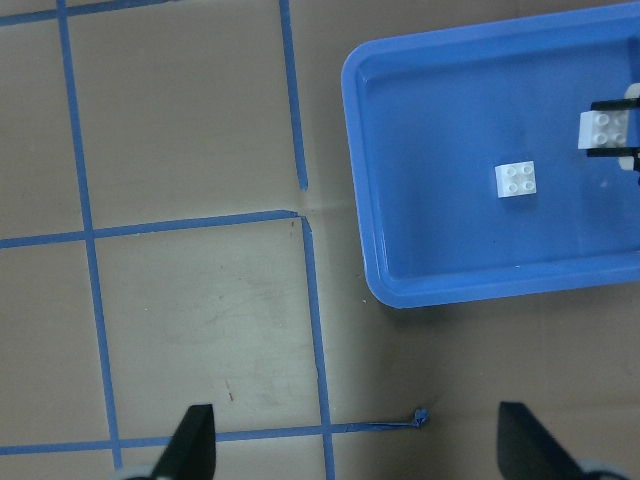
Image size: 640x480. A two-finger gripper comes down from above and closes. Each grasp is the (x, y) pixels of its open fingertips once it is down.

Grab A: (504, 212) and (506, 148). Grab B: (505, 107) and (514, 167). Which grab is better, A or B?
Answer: A

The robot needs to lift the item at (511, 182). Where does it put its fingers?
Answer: [[483, 182], [539, 177]]

